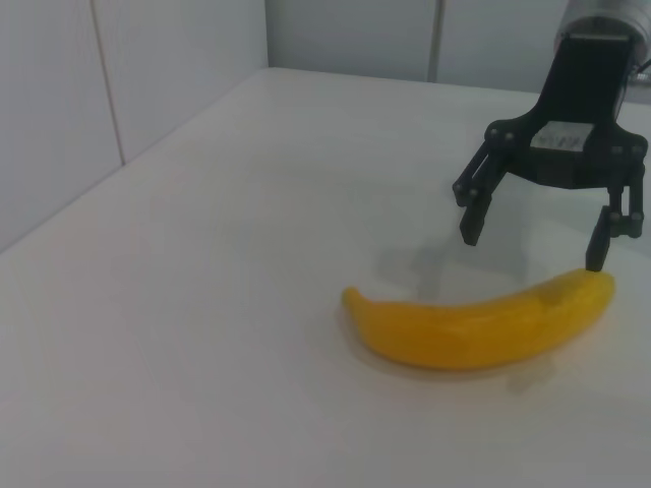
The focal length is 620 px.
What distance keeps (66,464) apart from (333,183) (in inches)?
13.39

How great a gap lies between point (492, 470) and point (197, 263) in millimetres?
257

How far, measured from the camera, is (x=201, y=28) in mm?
688

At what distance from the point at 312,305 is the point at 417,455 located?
0.136 m

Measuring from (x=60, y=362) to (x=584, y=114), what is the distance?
35.2cm

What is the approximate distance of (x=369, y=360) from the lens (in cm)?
38.2

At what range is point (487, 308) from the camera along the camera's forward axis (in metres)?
0.373

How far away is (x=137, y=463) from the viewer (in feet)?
1.055

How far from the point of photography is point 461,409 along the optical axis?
34.9 centimetres

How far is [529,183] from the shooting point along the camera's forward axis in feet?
1.876

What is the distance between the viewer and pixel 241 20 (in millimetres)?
773

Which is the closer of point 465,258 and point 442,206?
point 465,258

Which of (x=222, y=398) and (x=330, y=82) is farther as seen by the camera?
(x=330, y=82)

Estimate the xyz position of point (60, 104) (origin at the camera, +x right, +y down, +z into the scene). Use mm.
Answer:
(-209, -116, 506)

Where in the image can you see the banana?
[477,326]

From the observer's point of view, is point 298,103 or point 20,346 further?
point 298,103

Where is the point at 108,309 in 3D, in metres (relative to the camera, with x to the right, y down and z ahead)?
(-0.144, 0.043, 0.426)

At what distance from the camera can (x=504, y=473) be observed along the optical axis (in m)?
0.314
